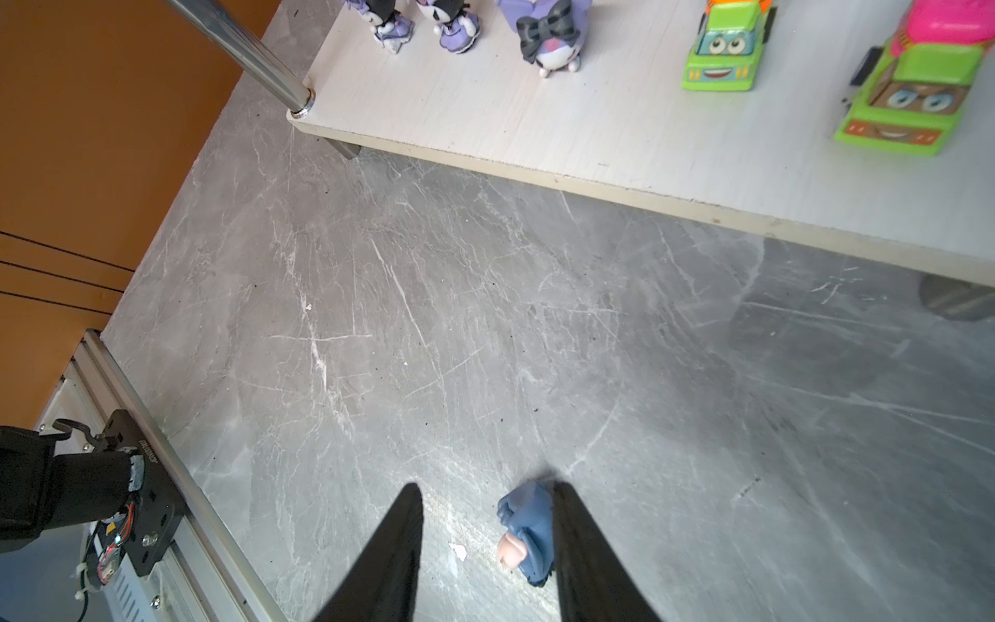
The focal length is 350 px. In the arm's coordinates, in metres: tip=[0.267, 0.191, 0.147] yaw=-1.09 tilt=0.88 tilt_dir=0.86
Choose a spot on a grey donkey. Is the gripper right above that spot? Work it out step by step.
Grey donkey: pixel (529, 532)
Going straight down, the gripper lands at: (580, 465)
Gap right in the picture ≈ -0.025 m
Gap up in the picture ≈ -0.031 m
Picture right, in the arm's axes = (cos(yaw), sin(yaw)) = (cos(-1.09), sin(-1.09)) = (0.462, -0.887)
Picture up, in the arm's axes = (-sin(yaw), cos(yaw)) = (0.887, 0.462)
Move = gap right × picture right + gap up × picture up = -0.025 × (0.462, -0.887) + (-0.031) × (0.887, 0.462) = (-0.039, 0.008) m
New position = tip + move = (0.267, 0.191) + (-0.039, 0.008) = (0.228, 0.199) m
Length of the move = √((-0.039)² + 0.008²) = 0.040 m
Lined up (within 0.02 m)? 0.040 ≥ 0.02, so no
